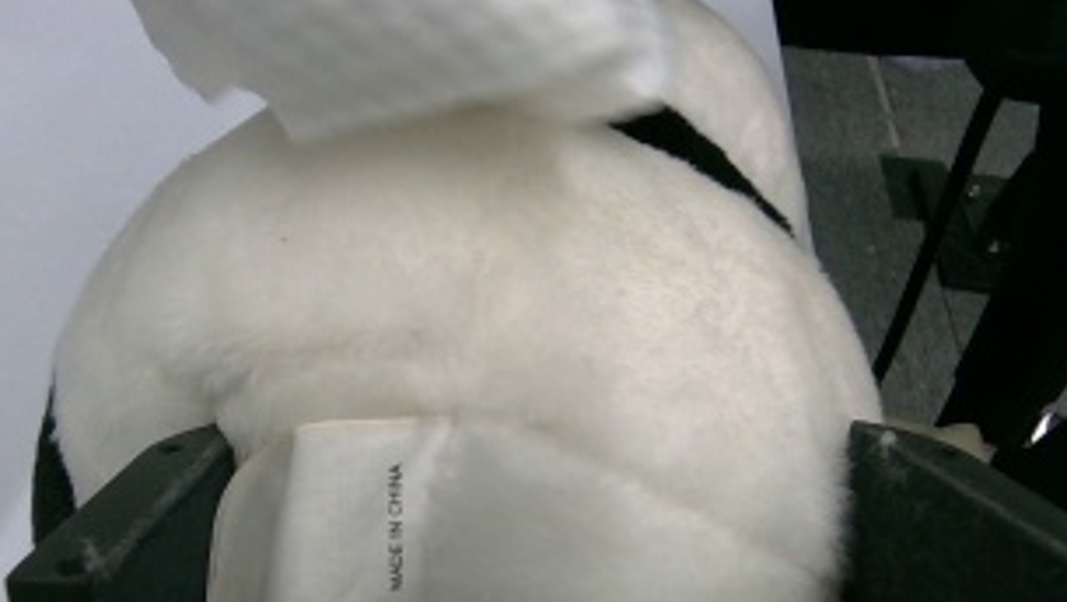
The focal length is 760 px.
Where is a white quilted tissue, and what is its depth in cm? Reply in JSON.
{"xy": [355, 61], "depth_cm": 9.0}
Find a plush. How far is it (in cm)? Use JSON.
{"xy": [509, 288], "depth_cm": 8.5}
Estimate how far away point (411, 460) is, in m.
0.084
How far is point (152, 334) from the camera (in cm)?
9.4
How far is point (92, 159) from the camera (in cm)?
29.5
